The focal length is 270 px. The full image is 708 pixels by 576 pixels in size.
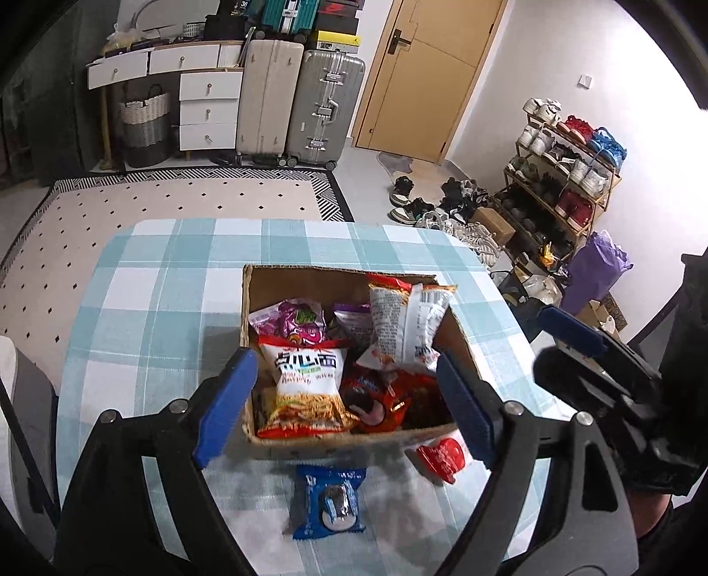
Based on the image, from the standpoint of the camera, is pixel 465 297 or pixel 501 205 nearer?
pixel 465 297

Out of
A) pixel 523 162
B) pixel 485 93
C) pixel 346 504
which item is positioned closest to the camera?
pixel 346 504

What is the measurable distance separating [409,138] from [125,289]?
2.607 m

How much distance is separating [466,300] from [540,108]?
5.815ft

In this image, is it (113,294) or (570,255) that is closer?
(113,294)

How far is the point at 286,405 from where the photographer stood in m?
0.208

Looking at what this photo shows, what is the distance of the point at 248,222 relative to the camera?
487 millimetres

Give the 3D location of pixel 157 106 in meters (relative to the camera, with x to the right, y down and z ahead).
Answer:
(-1.200, -1.106, 1.157)

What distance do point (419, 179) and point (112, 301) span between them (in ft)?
7.722

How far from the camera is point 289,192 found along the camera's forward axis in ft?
5.066

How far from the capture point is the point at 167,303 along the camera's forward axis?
0.328 m

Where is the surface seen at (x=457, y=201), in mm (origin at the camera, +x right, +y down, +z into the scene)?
(840, -586, 1877)

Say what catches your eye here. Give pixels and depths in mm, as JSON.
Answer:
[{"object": "dotted rug", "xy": [177, 200], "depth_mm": 1285}, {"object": "small red pack", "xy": [443, 459], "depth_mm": 252}, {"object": "table", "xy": [146, 284], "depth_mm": 337}, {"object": "shoe rack", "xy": [567, 177], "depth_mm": 1158}, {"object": "purple bag", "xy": [292, 321], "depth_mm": 291}, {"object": "blue cookie pack", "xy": [330, 503], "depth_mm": 197}]

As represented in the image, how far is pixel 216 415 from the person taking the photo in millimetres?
77

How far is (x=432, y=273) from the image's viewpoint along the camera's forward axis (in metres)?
0.538

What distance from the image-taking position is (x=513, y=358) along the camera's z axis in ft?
1.381

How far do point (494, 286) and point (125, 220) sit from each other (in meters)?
1.629

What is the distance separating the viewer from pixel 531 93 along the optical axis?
4.706ft
